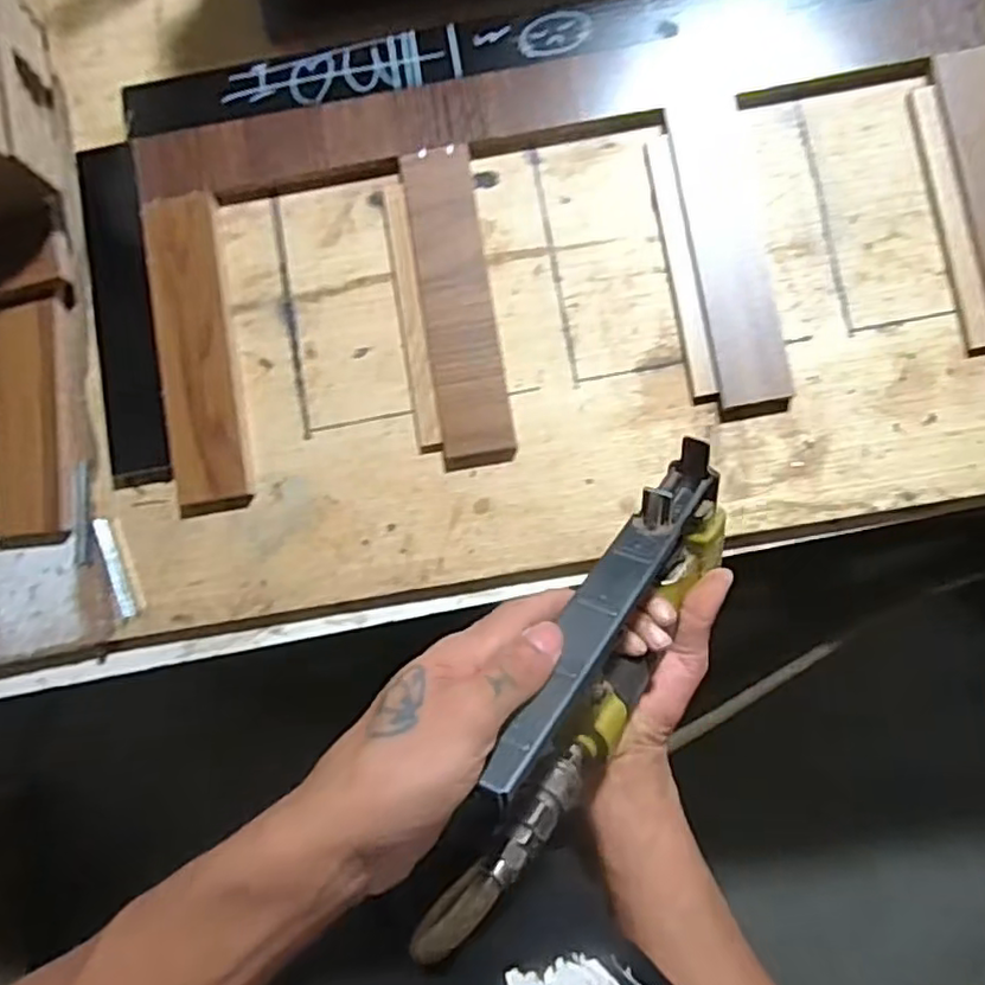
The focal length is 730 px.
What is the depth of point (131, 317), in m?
0.63
